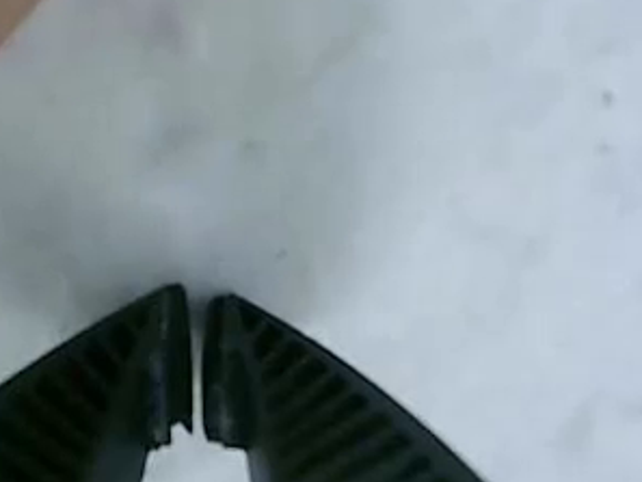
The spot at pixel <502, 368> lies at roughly 124 millimetres from the camera.
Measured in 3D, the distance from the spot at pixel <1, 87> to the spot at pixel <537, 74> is 59 millimetres.
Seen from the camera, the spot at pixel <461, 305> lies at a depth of 120 millimetres.
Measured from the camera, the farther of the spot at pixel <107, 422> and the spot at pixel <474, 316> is the spot at pixel <474, 316>.
